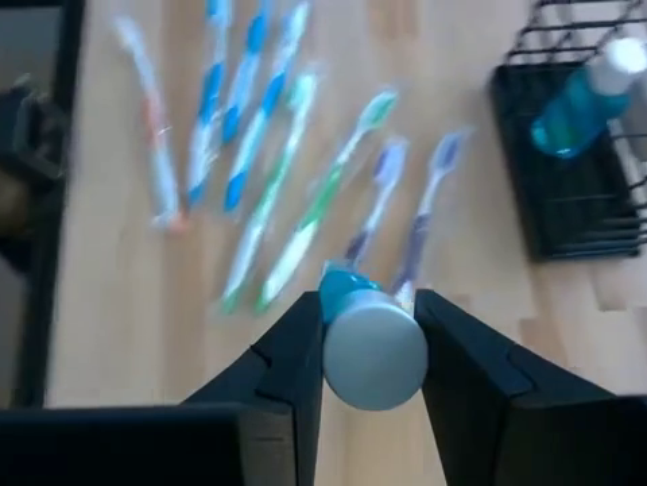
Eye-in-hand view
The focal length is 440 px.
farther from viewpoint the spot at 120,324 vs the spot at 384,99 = the spot at 384,99
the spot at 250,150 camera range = 32 cm
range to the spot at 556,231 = 29 cm
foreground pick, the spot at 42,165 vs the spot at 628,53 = the spot at 628,53
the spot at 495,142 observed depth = 33 cm
